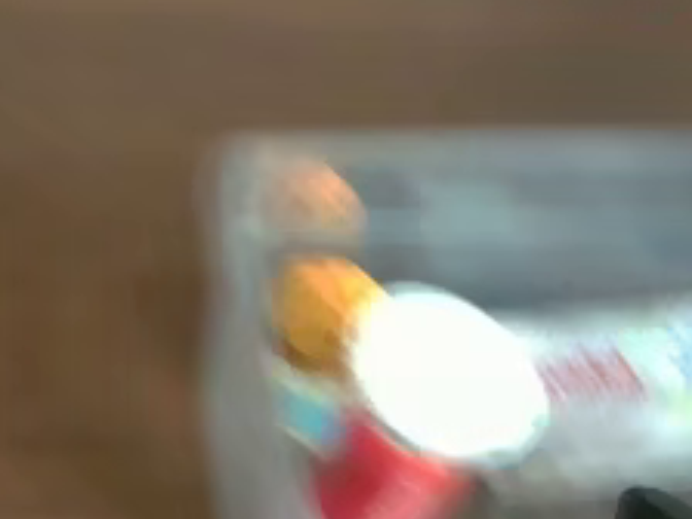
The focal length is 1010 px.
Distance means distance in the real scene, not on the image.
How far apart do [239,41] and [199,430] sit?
213mm

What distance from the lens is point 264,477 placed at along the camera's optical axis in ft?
0.826

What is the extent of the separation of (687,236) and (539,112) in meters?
0.143

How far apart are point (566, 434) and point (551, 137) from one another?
18.2cm

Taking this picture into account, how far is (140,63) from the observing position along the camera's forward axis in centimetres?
45.2

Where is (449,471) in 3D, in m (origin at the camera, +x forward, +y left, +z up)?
(0.209, -0.019, -0.041)

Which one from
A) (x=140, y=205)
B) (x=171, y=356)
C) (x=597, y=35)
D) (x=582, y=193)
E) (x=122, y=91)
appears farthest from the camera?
(x=597, y=35)

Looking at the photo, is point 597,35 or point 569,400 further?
point 597,35

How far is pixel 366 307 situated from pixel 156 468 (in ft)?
0.284

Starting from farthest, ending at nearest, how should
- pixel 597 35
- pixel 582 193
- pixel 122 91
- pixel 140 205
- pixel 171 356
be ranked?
pixel 597 35, pixel 122 91, pixel 140 205, pixel 171 356, pixel 582 193

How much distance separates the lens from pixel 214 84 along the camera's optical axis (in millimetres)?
454

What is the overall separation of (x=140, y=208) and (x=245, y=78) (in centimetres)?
9.8

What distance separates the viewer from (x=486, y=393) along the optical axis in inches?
8.21

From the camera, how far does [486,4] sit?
0.544m

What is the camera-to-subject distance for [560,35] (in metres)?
0.543

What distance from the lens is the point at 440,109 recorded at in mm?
481

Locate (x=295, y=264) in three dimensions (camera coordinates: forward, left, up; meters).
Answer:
(0.330, 0.018, -0.001)

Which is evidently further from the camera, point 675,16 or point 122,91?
point 675,16

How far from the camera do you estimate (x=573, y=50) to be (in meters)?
0.535

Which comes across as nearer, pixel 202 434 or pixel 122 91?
pixel 202 434

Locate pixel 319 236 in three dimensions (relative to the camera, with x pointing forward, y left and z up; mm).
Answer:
(323, 10, 7)

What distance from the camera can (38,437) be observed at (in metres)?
0.323

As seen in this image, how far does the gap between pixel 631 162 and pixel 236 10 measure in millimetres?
233
